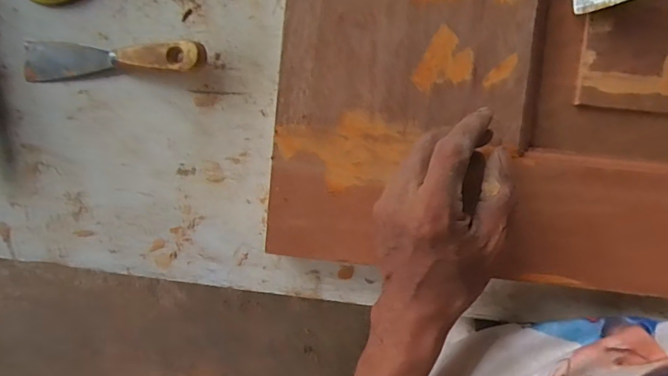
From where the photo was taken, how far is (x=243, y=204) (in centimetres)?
38.9

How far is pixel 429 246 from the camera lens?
0.899 ft

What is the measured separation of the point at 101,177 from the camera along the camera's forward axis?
392mm

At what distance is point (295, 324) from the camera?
1.309 meters

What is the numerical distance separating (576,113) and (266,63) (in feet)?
0.840

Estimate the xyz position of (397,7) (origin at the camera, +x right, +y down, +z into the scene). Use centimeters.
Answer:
(4.9, -13.8, 33.5)

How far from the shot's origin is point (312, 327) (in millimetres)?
1318

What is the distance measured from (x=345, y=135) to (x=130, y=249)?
0.739ft

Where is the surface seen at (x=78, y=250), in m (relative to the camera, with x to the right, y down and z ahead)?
(-0.233, 0.057, 0.400)

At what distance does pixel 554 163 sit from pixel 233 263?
0.282m

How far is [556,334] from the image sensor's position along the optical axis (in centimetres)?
32.8

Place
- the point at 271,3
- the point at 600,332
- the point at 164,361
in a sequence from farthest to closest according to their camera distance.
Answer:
1. the point at 164,361
2. the point at 271,3
3. the point at 600,332

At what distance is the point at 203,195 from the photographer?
0.390 metres

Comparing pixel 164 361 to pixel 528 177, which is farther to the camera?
pixel 164 361

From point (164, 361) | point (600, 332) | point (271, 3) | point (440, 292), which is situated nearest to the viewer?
point (440, 292)

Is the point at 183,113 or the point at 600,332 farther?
the point at 183,113

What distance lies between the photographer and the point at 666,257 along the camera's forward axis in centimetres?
33.7

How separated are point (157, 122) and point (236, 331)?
1.040 meters

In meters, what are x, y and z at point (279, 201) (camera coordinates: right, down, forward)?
(-0.043, 0.011, 0.349)

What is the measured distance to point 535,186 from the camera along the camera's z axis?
1.108ft

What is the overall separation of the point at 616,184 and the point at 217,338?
120.3 centimetres

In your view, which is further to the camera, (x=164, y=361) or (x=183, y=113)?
(x=164, y=361)

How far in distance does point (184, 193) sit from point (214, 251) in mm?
59
